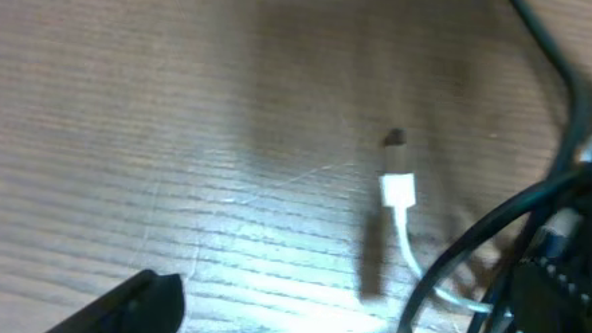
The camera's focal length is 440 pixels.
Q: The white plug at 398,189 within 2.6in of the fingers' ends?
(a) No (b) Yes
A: a
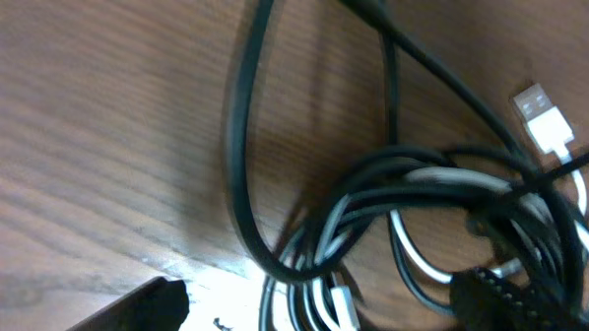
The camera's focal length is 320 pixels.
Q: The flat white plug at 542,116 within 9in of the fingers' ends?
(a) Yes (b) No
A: a
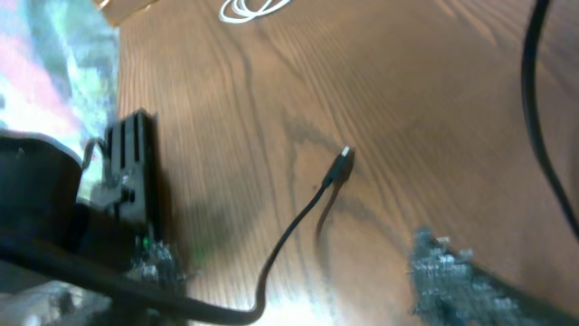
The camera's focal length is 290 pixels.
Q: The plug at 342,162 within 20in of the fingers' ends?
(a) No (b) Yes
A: b
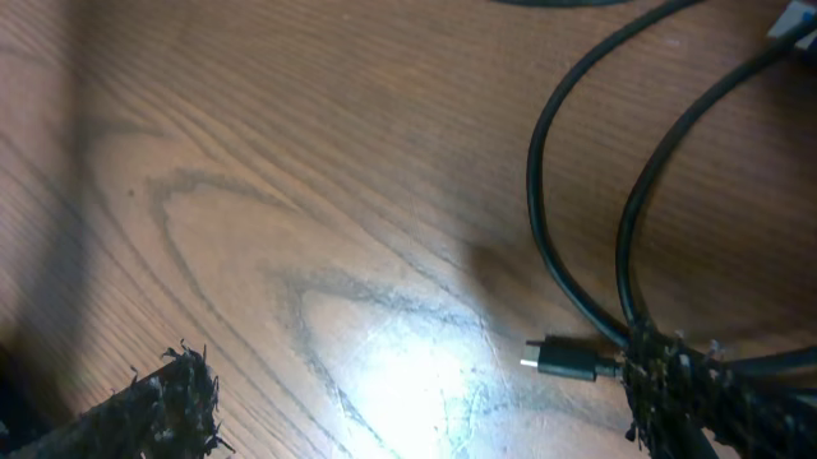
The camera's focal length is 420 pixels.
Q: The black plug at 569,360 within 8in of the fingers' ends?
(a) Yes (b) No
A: a
